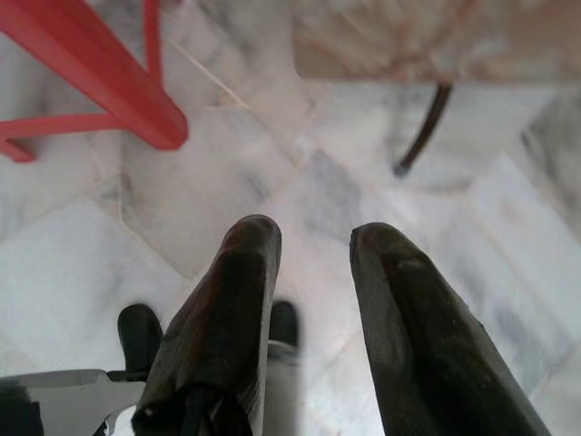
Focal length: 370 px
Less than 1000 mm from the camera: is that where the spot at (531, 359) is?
Yes.
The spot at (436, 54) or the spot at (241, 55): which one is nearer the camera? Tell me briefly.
It looks like the spot at (436, 54) is nearer.
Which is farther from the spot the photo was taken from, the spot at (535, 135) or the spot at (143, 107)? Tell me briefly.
The spot at (535, 135) is more distant.
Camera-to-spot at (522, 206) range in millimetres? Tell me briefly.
It's 675 mm away.
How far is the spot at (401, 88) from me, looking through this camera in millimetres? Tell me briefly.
That's 694 mm.
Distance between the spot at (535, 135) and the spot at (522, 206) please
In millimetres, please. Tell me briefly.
My estimate is 138 mm.
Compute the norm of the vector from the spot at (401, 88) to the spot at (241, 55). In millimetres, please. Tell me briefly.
Around 312 mm.
